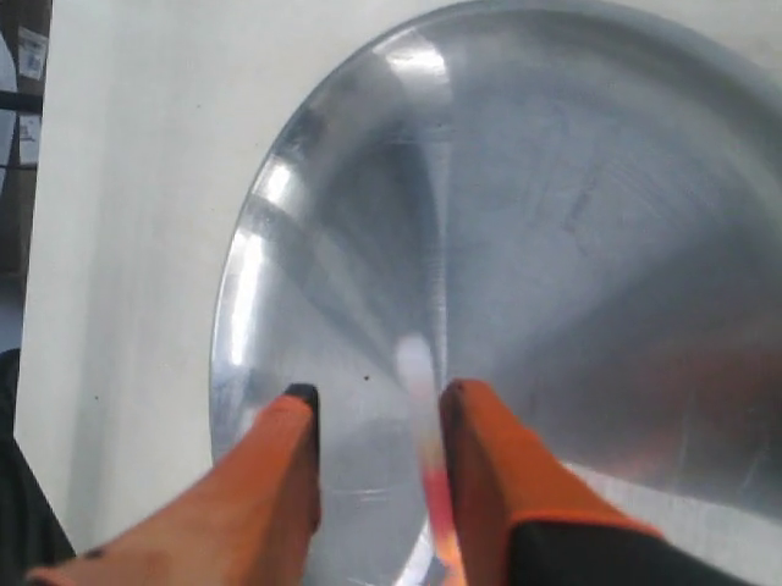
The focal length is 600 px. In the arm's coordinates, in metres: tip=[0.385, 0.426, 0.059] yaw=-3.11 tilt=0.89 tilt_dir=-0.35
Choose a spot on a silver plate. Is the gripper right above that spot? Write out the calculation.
Silver plate: pixel (530, 183)
Going straight down, the gripper lands at: (570, 378)
Offset right in the picture ≈ -0.015 m
Offset up in the picture ≈ 0.055 m
Picture right, in the arm's axes = (cos(yaw), sin(yaw)) = (cos(-3.11), sin(-3.11)) = (-1.000, -0.032)
Picture up, in the arm's axes = (-sin(yaw), cos(yaw)) = (0.032, -1.000)
Move = offset right × picture right + offset up × picture up = -0.015 × (-1.000, -0.032) + 0.055 × (0.032, -1.000) = (0.017, -0.055) m
Target = tip + move = (0.385, 0.426) + (0.017, -0.055) = (0.402, 0.371) m
Length of the move = √(0.017² + (-0.055)²) = 0.058 m
Lined up (within 0.02 m)? 0.058 ≥ 0.02, so no
